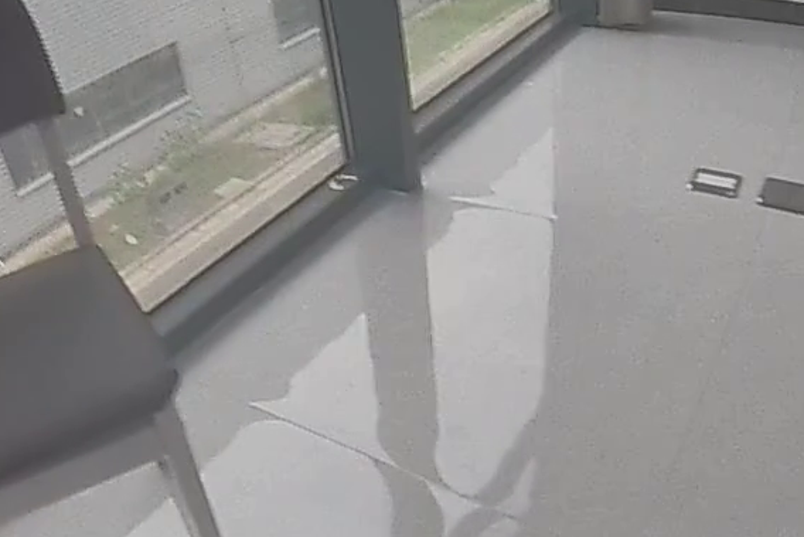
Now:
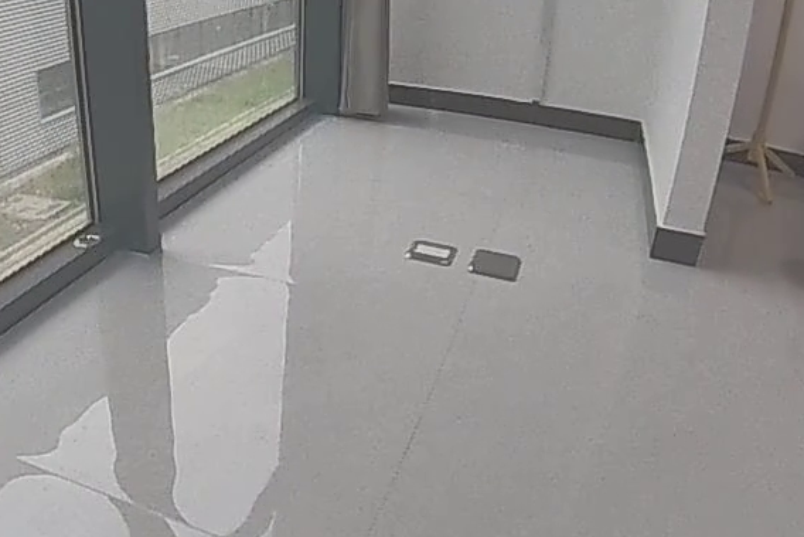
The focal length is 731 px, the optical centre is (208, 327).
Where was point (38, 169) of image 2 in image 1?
[282, 95]
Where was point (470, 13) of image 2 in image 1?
out of view
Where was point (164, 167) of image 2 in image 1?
[419, 97]
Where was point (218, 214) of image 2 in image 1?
[478, 144]
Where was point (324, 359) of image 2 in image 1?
[601, 307]
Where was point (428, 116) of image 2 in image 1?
[697, 23]
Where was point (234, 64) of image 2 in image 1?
out of view
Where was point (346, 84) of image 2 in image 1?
out of view
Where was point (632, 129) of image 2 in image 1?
out of view
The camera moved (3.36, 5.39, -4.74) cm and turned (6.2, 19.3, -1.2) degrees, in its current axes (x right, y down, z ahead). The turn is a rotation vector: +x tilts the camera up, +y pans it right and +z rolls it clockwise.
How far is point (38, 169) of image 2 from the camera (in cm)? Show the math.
In image 1: (282, 95)
Lens distortion: small
Corrected for the turn = (282, 95) rotated by (-6.2, -19.3, 1.2) degrees = (38, 175)
Disparity in y = 175 - 169 = 6 px, too small to triangulate
Depth by eye: about 165.2 cm
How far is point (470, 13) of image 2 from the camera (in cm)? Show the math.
In image 1: out of view, so can't triangulate
Depth by eye: about 276.9 cm
